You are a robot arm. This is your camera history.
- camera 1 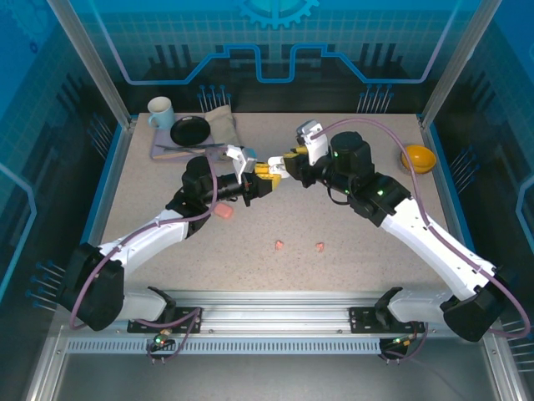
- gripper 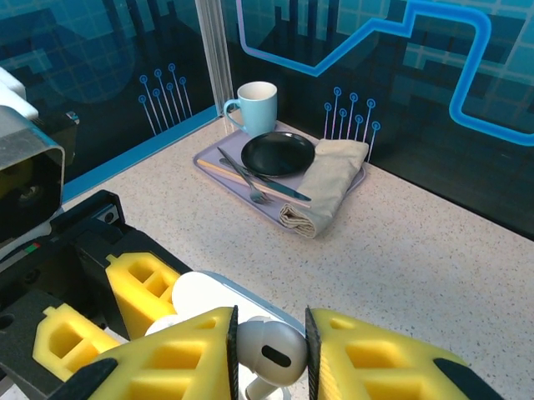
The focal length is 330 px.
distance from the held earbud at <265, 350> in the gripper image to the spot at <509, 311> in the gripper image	0.491 m
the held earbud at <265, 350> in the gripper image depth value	0.082 m
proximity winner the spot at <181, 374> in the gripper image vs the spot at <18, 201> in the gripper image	the spot at <181, 374> in the gripper image
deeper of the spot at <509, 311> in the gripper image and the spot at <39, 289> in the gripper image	the spot at <509, 311> in the gripper image
